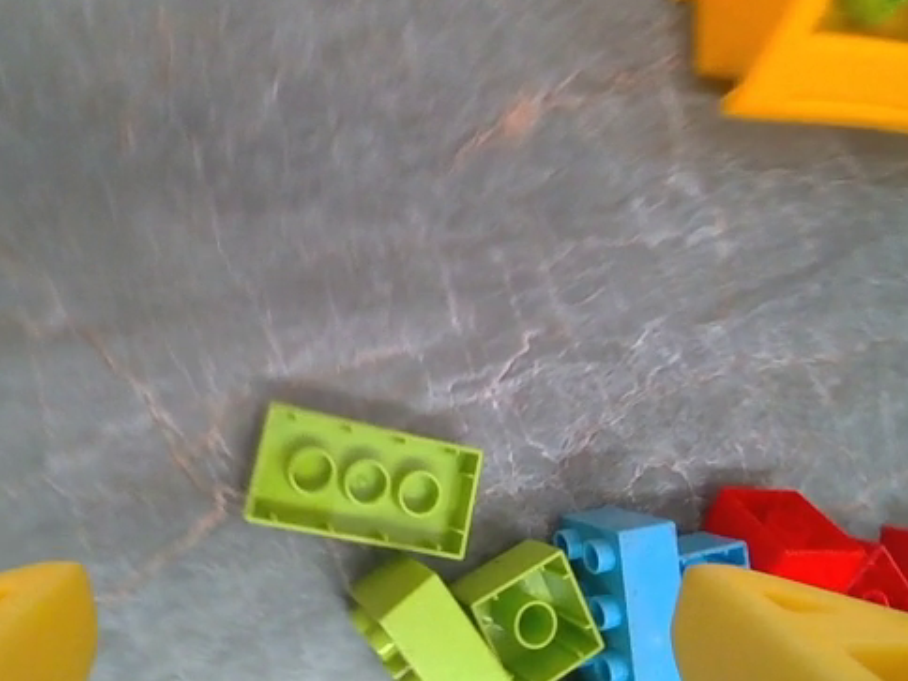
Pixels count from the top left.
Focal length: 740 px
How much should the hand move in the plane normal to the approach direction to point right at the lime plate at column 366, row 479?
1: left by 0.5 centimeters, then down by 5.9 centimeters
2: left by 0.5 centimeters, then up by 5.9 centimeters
1
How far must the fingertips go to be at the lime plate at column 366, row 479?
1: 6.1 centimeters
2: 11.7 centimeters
2
